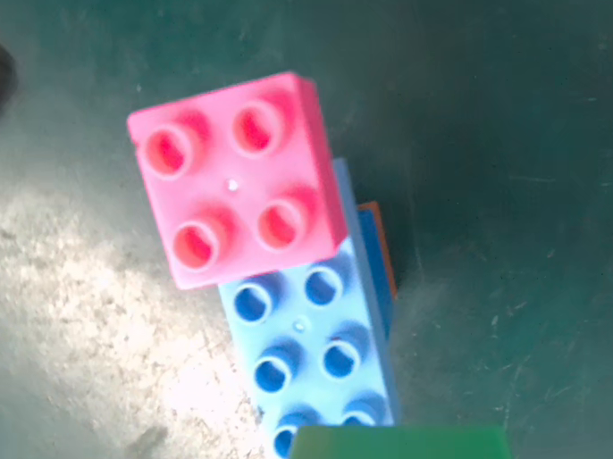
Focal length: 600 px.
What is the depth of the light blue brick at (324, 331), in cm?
13.9
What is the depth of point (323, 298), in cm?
13.6
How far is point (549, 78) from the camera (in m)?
0.200
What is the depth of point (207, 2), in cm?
20.0
